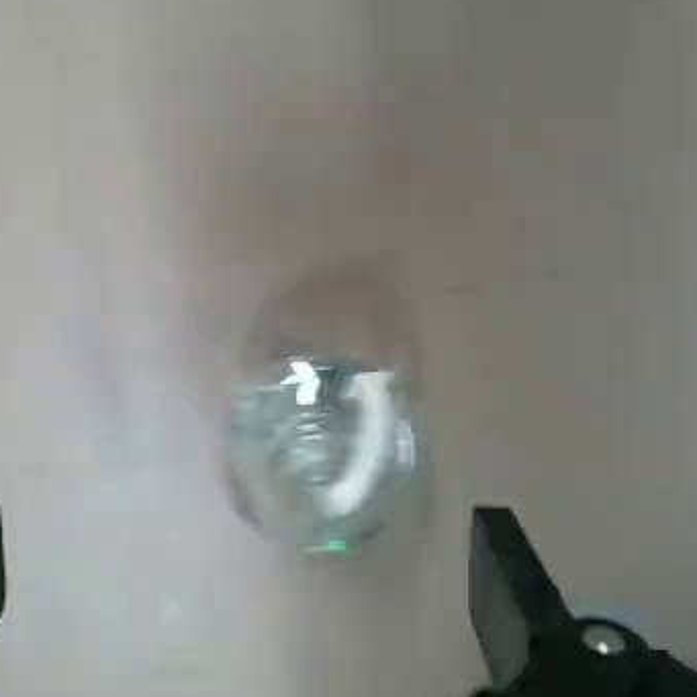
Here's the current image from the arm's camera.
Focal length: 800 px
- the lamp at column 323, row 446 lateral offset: Right 2 cm.
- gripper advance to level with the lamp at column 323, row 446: 18 cm.
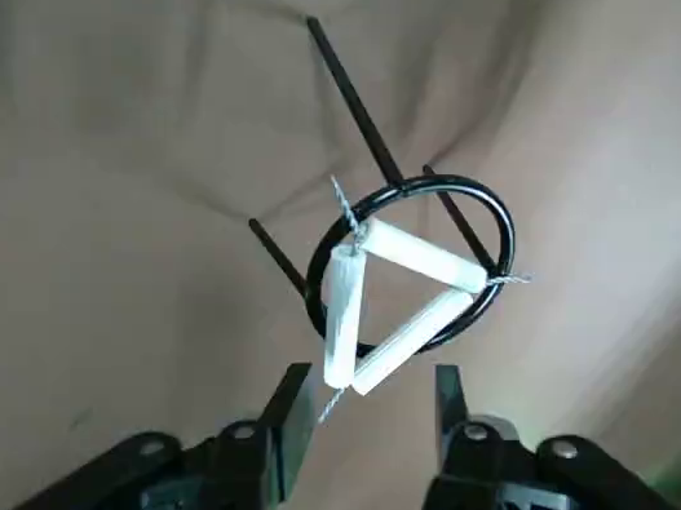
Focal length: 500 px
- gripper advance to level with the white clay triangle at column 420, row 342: 3 cm.
